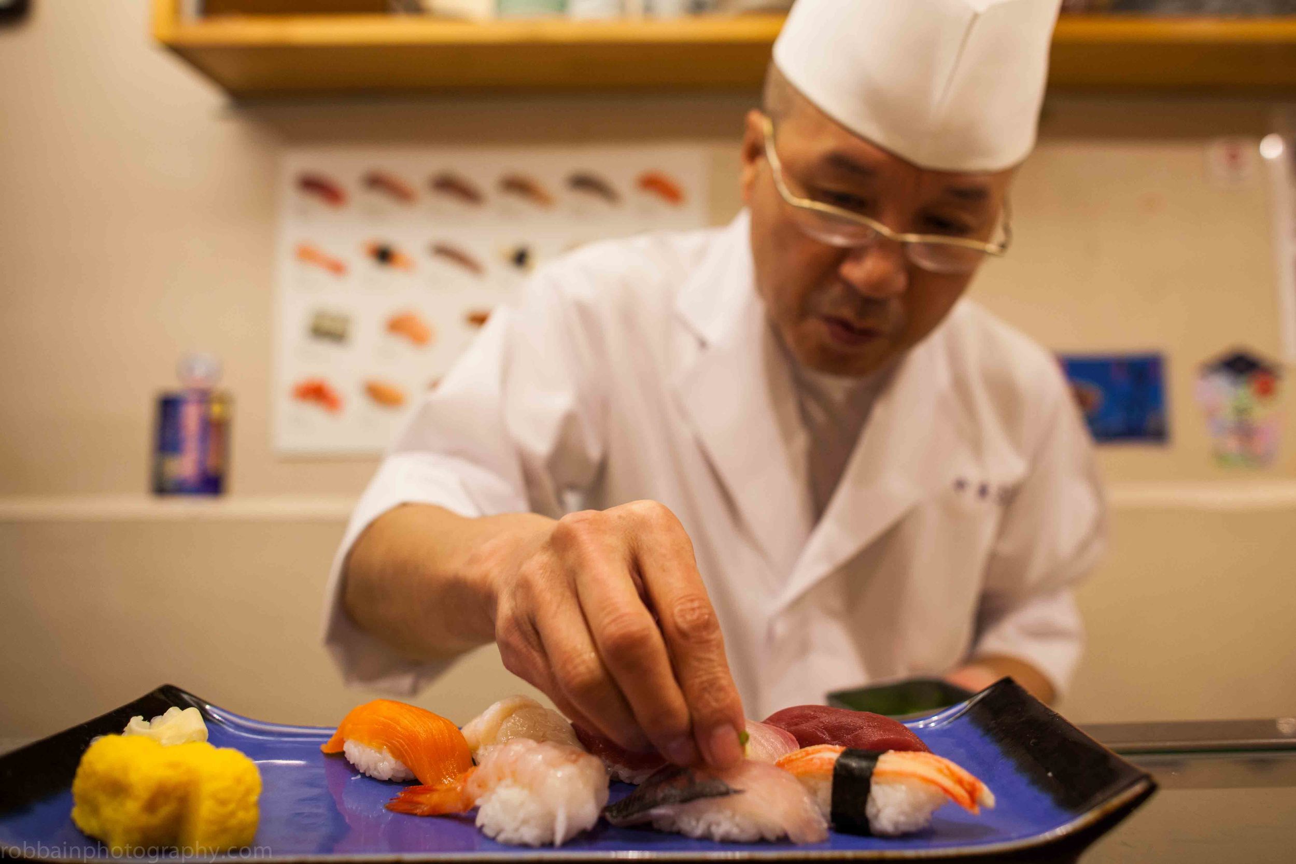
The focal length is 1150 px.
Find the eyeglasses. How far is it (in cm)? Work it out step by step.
Position in the image: (870, 228)
Edges: (774, 184), (999, 257)
Apparent size = sqrt((999 - 774)**2 + (257 - 184)**2) = 237 px
True size ~ 13.2 cm
Depth = focal length * true size / apparent size = 1150 * 13.2 / 237 = 64.1 cm
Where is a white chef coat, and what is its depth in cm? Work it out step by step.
Position in the image: (734, 479)
Edges: (423, 402), (1097, 544)
Apparent size = sqrt((1097 - 423)**2 + (544 - 402)**2) = 689 px
True size ~ 47.3 cm
Depth = focal length * true size / apparent size = 1150 * 47.3 / 689 = 78.9 cm
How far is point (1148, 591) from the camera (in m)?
1.11
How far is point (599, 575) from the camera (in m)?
0.38
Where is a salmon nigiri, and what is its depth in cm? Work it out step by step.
Position in the image: (400, 742)
Edges: (335, 732), (472, 758)
Apparent size = sqrt((472 - 335)**2 + (758 - 732)**2) = 139 px
True size ~ 5.0 cm
Depth = focal length * true size / apparent size = 1150 * 5.0 / 139 = 41.4 cm
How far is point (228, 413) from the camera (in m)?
1.13
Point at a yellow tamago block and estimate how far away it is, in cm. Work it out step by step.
Position in the image: (165, 794)
Edges: (73, 788), (255, 802)
Apparent size = sqrt((255 - 73)**2 + (802 - 788)**2) = 183 px
True size ~ 5.4 cm
Depth = focal length * true size / apparent size = 1150 * 5.4 / 183 = 33.9 cm
